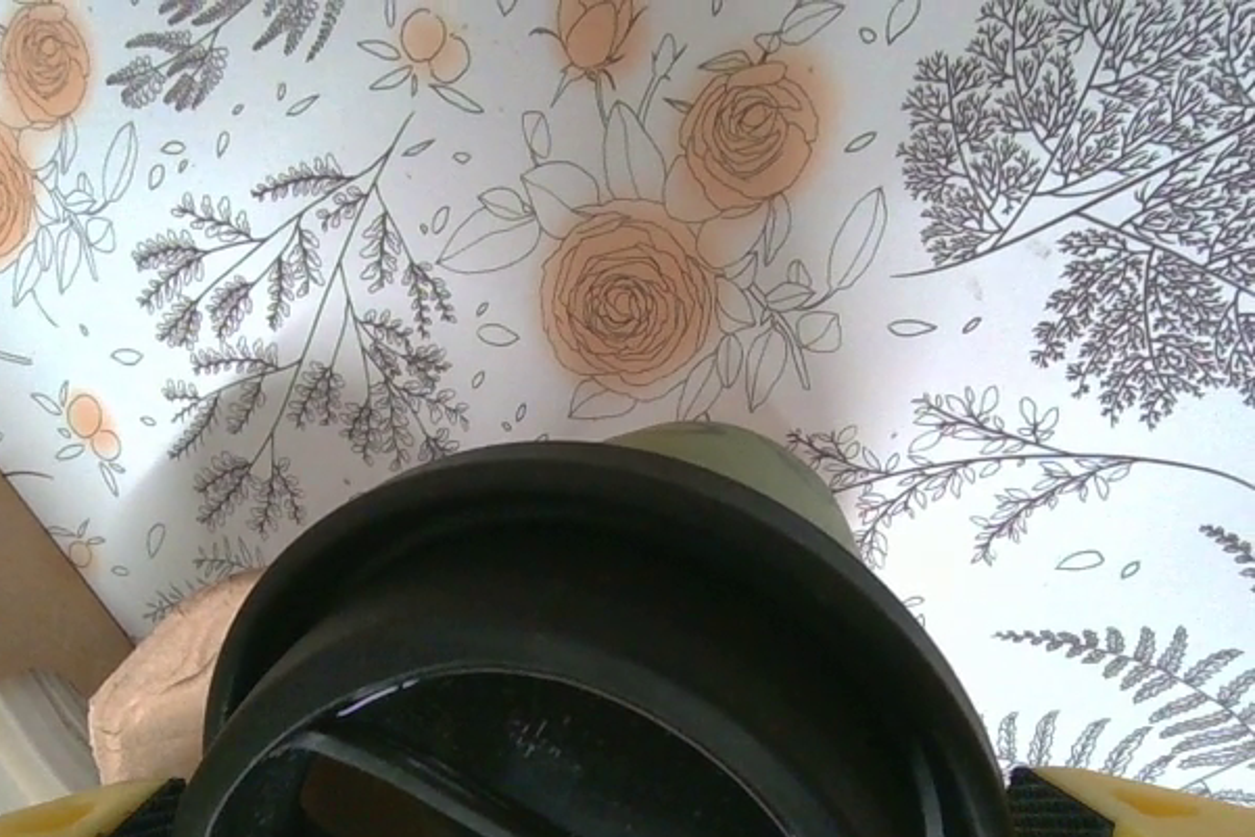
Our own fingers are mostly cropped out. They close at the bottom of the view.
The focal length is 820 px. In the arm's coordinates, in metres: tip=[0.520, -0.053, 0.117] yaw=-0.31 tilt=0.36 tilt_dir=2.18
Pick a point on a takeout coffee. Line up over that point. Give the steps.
Takeout coffee: pixel (606, 750)
Spot straight below the gripper: (603, 810)
Error right in the picture ≈ 0.006 m
Error up in the picture ≈ 0.020 m
Picture right, in the arm's axes = (cos(yaw), sin(yaw)) = (cos(-0.31), sin(-0.31)) = (0.952, -0.305)
Picture up, in the arm's axes = (-sin(yaw), cos(yaw)) = (0.305, 0.952)
Move = error right × picture right + error up × picture up = 0.006 × (0.952, -0.305) + 0.020 × (0.305, 0.952) = (0.012, 0.017) m
New position = tip + move = (0.520, -0.053) + (0.012, 0.017) = (0.532, -0.036) m
Length of the move = √(0.012² + 0.017²) = 0.021 m
Lined up already (within 0.02 m)? 0.021 ≥ 0.02, so no
